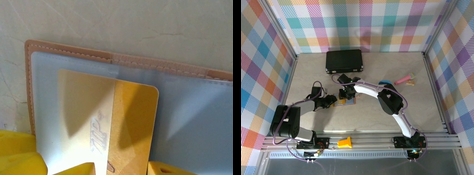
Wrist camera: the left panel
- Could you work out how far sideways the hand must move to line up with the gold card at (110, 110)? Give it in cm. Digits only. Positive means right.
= -0.5
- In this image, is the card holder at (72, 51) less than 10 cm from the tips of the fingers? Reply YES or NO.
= YES.
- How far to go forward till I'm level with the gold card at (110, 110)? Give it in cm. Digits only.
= 1.0
